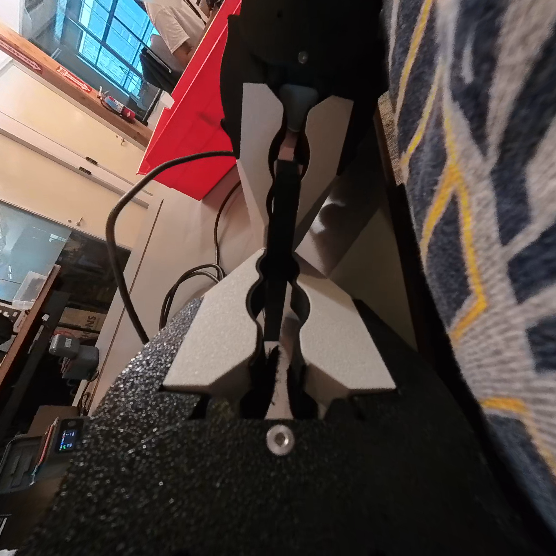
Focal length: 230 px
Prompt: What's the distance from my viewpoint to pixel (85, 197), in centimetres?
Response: Roughly 364.7 cm.

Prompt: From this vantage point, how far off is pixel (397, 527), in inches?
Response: Roughly 1.5 in.

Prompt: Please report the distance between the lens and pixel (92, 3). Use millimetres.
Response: Roughly 3686 mm.

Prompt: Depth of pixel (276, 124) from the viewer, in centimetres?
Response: Roughly 13.8 cm.

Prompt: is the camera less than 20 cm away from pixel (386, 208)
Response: Yes.

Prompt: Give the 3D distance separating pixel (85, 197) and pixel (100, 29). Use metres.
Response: Roughly 2.862 m.

